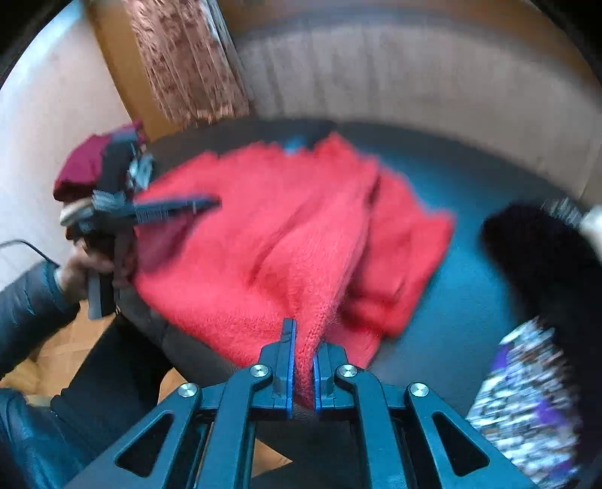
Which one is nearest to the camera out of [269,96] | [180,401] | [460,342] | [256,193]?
[180,401]

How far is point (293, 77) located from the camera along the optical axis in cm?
57.6

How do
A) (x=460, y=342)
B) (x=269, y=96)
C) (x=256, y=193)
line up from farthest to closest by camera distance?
(x=269, y=96) > (x=256, y=193) > (x=460, y=342)

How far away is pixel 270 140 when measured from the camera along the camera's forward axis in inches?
17.94

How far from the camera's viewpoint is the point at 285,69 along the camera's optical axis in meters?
0.560

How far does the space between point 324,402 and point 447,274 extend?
199 mm

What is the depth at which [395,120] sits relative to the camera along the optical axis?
0.543m

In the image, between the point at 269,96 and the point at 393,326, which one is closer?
the point at 393,326

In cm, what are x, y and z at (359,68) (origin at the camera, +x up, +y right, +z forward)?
(53.6, 16.8, 46.1)

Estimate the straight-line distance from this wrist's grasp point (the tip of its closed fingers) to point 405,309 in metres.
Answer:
0.101

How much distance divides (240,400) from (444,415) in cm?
6.8

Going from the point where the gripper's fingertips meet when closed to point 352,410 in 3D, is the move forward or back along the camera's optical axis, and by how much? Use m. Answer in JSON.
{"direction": "back", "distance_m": 0.065}

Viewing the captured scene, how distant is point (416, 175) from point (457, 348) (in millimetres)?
255

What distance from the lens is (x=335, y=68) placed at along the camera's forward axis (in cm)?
49.5

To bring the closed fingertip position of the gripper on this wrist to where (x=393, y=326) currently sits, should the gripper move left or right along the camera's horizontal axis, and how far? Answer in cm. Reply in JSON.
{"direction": "right", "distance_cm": 7.8}

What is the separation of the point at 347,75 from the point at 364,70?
5.7 centimetres

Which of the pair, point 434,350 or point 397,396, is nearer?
point 397,396

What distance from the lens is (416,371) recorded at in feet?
0.515

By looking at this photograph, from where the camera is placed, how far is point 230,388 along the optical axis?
6.9 cm

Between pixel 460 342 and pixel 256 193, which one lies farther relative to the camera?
pixel 256 193

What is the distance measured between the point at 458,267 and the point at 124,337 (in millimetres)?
565

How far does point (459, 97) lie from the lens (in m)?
0.370

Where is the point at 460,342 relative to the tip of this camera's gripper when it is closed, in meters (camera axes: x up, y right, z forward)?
(-0.040, 0.144, 0.029)

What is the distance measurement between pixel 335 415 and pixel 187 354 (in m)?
0.223

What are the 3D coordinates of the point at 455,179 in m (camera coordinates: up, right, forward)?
(0.123, 0.243, 0.281)

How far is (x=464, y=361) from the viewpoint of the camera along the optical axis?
14.7 cm

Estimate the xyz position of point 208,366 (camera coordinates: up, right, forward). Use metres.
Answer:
(-0.116, -0.098, 0.213)
